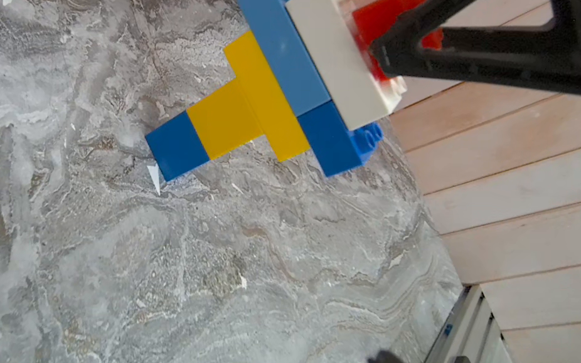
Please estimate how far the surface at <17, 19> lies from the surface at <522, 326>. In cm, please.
approx 78.7 centimetres
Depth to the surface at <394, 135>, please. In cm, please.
Somewhere near 70.7 centimetres.
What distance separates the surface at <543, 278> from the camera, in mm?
It's about 751 millimetres away.
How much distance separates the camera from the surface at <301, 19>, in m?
Looks like 0.187 metres.
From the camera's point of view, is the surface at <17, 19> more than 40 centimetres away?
no
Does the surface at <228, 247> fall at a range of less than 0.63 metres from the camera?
yes
